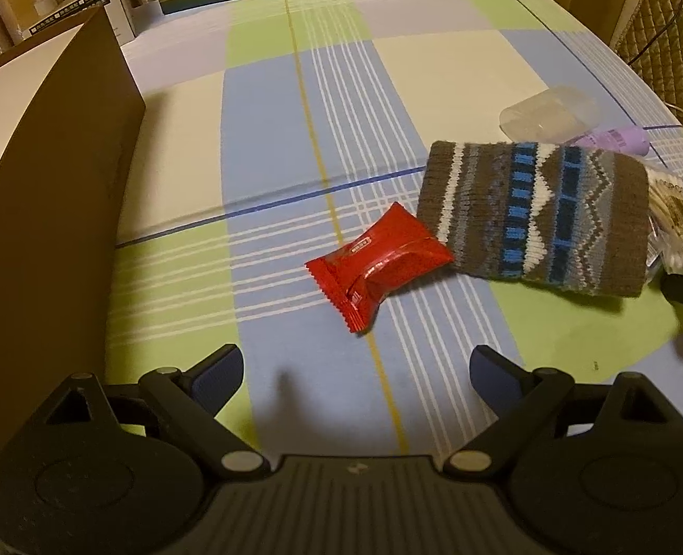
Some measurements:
Input: Quick one: depth of the knitted pouch at (535, 215)? Answer in a sentence.
Output: Measured from the camera, the knitted pouch at (535, 215) is 8 inches away.
Input: what is distance of the spot at pixel (116, 189) to the camera
Answer in a sentence.
Output: The estimated depth of the spot at pixel (116, 189) from the camera is 10 inches.
Input: I'd like to know the distance between the red snack packet at (378, 268) and the knitted pouch at (535, 215). Answer in a sentence.
Output: The distance separating the red snack packet at (378, 268) and the knitted pouch at (535, 215) is roughly 4 inches.
Input: How far are the open cardboard box at (48, 215) and the spot at pixel (186, 11) from each other? Answer in a sentence.
Output: The segment joining the open cardboard box at (48, 215) and the spot at pixel (186, 11) has a length of 15 inches.
Input: Between the open cardboard box at (48, 215) and the spot at pixel (108, 87), which is nearer the lens? Answer in a sentence.
Output: Looking at the spot at pixel (108, 87) and the open cardboard box at (48, 215), the camera sits closer to the open cardboard box at (48, 215).
Input: Find the distance between the red snack packet at (378, 268) and the camera. Answer in a sentence.
Output: Measured from the camera, the red snack packet at (378, 268) is 8 inches away.
Input: What is the depth value of the spot at pixel (505, 195)? Answer in a sentence.
Output: The distance between the lens and the spot at pixel (505, 195) is 8 inches.
